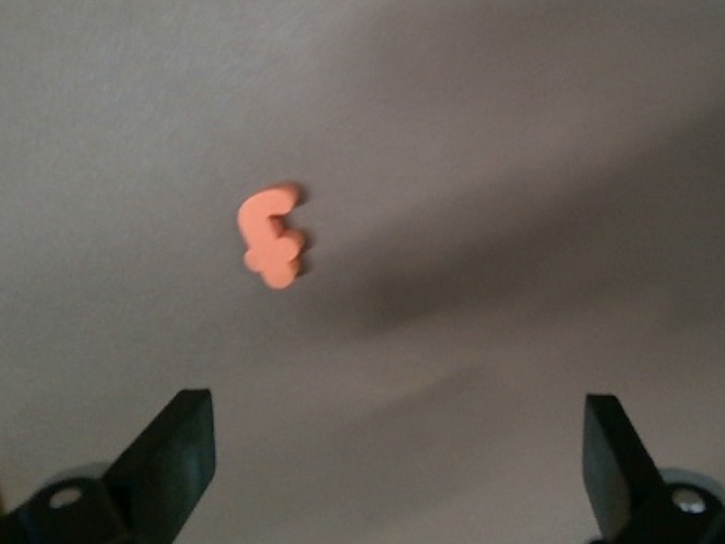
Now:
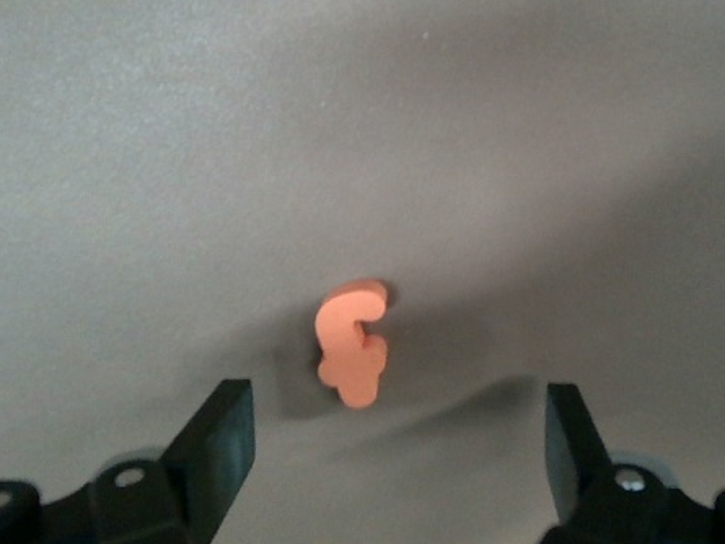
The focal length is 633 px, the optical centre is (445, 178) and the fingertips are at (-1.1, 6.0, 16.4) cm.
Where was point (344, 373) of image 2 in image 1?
[265, 260]
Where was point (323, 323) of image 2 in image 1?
[244, 218]
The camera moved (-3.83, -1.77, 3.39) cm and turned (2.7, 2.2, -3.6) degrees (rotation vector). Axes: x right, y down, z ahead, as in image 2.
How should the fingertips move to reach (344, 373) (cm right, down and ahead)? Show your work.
In image 1: (265, 260)
Lens distortion: small
With the camera's turn undone = (265, 260) rotated by (-2.7, -2.2, 3.6) degrees = (231, 279)
Shift in x = 231 - 344 = -113 px
Pixels from centre = 231 - 445 = -214 px
Depth = (focal length * move right - pixels from centre * move ahead) / shift = (633 * (-3.83) - (-214) * 3.39) / (-113) = (-2424.39 - (-725.46)) / (-113) = -1698.93 / (-113) = 15.0 cm
Right of the camera = (x - centre x) * depth / focal length = (344 - 445) * 15.0 / 633 = -2.4 cm
Down from the camera = (y - centre y) * depth / focal length = (373 - 178) * 15.0 / 633 = 4.6 cm
Offset = (right, down, depth) - fingertips = (-2.4, 4.6, 15.0) - (-1.1, 6.0, 16.4) = (-1.3, -1.4, -1.4) cm
Is that point where the fingertips would close? maybe
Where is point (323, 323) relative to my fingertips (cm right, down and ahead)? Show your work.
In image 1: (244, 218)
Lens distortion: small
With the camera's turn undone = (244, 218) rotated by (-2.7, -2.2, 3.6) degrees = (213, 235)
Shift in x = 213 - 323 = -110 px
Pixels from centre = 213 - 445 = -232 px
Depth = (focal length * move right - pixels from centre * move ahead) / shift = (633 * (-3.83) - (-232) * 3.39) / (-110) = (-2424.39 - (-786.48)) / (-110) = -1637.91 / (-110) = 14.9 cm
Right of the camera = (x - centre x) * depth / focal length = (323 - 445) * 14.9 / 633 = -2.9 cm
Down from the camera = (y - centre y) * depth / focal length = (323 - 178) * 14.9 / 633 = 3.4 cm
Offset = (right, down, depth) - fingertips = (-2.9, 3.4, 14.9) - (-1.1, 6.0, 16.4) = (-1.8, -2.6, -1.5) cm
Is that point where the fingertips would close? no
